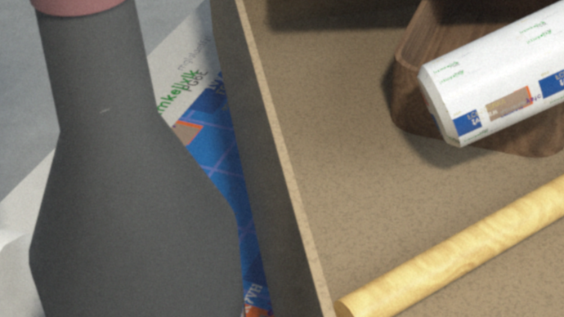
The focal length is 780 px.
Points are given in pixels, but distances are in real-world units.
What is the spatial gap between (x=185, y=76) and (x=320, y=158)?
0.176 meters

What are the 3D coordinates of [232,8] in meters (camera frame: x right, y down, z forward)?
(-0.031, -0.094, 0.492)

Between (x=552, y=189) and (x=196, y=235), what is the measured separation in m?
0.347

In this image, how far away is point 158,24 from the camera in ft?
7.038

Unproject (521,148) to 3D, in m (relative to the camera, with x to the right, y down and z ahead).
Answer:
(0.182, -0.008, 0.599)

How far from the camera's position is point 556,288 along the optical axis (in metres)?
0.499

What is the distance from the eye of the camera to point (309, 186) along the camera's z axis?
0.584 meters

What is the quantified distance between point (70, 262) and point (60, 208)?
0.059ft

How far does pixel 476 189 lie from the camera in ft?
1.889

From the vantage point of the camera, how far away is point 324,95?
2.223 feet

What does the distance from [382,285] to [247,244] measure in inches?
4.37

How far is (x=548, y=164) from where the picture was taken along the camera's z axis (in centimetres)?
59.5

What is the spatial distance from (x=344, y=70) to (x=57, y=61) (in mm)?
503

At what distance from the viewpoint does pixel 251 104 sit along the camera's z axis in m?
0.449

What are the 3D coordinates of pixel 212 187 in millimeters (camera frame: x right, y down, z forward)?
(-25, 10, 279)

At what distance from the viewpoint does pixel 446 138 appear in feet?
1.784

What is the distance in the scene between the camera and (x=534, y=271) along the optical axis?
0.511m
